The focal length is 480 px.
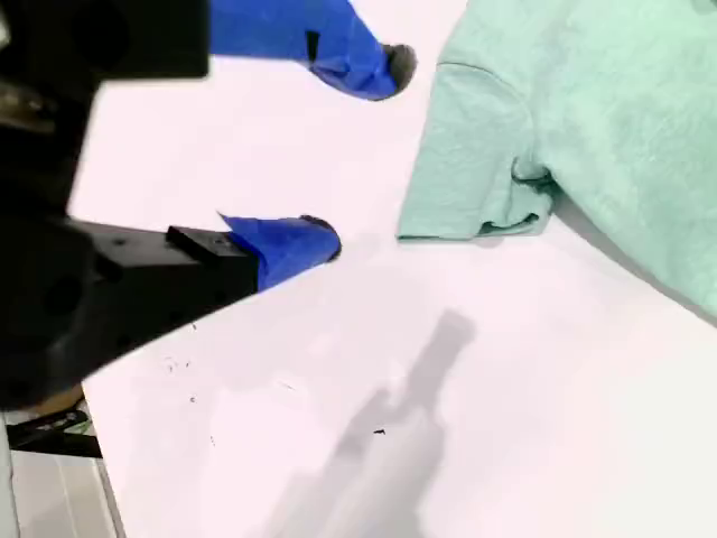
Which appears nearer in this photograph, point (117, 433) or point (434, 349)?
point (434, 349)

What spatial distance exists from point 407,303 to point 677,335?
98mm

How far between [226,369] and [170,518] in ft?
0.276

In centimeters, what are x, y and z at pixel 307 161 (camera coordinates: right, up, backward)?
(-4.5, 6.4, -28.6)

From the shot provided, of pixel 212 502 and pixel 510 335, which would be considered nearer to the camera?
pixel 510 335

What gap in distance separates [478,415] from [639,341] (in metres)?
0.059

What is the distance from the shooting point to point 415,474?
0.586ft

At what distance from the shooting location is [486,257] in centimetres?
19.0

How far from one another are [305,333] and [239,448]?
69 millimetres

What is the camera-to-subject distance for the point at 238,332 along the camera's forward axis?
0.268m

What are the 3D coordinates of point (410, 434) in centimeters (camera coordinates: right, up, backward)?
(1.0, -7.3, -18.5)

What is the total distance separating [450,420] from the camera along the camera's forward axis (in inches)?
6.96

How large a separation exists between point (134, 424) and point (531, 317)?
257 mm

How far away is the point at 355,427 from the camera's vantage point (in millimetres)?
201

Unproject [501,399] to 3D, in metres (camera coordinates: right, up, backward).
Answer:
(0.041, -0.054, -0.168)

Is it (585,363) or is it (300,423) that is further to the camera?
(300,423)

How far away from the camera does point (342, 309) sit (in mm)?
228

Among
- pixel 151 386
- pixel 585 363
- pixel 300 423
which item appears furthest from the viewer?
pixel 151 386

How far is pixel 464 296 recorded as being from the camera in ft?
0.624

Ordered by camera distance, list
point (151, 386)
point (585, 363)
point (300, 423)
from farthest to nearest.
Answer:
point (151, 386)
point (300, 423)
point (585, 363)

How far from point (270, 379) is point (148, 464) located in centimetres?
10.6

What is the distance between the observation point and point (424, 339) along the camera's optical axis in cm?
19.5

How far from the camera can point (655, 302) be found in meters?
0.150
